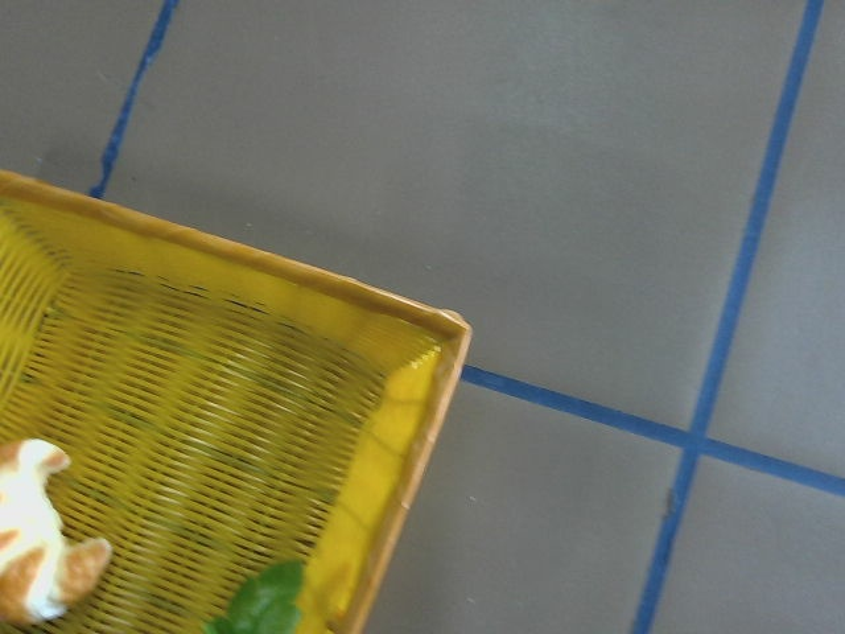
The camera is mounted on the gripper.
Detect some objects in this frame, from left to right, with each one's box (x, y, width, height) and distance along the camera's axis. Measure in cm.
- yellow plastic basket: [0, 172, 470, 462], 36.4 cm
- orange and white toy: [0, 440, 112, 185], 32.5 cm
- green leaf: [228, 561, 74, 73], 33.9 cm

